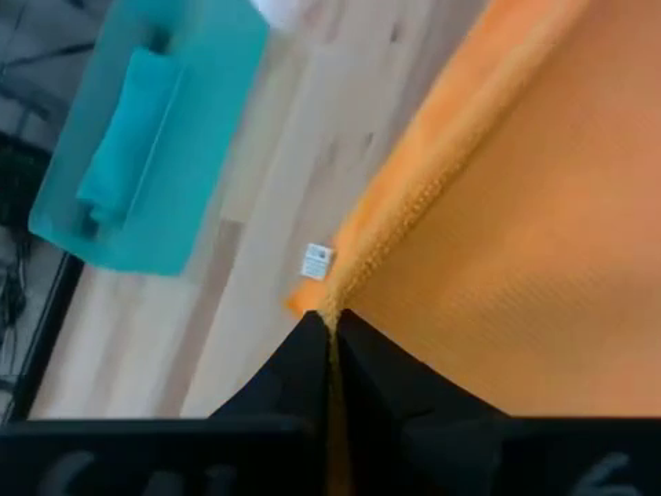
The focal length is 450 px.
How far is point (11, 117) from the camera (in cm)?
208.1
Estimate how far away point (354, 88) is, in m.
0.30
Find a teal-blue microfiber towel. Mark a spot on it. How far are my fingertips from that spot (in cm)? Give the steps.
Where the fingertips would meet: at (326, 330), depth: about 11.0 cm
Teal-blue microfiber towel: at (120, 159), depth: about 41.5 cm
Ahead = object depth - fingertip depth = 41.5 - 11.0 = 30.5 cm
Right of the fingertips: about -16.4 cm
Down from the fingertips: about -10.6 cm
Straight-line distance = sqrt(ahead^2 + right^2 + down^2) = sqrt(30.5^2 + (-16.4)^2 + (-10.6)^2) = 36.2 cm
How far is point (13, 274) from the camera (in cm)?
231.2
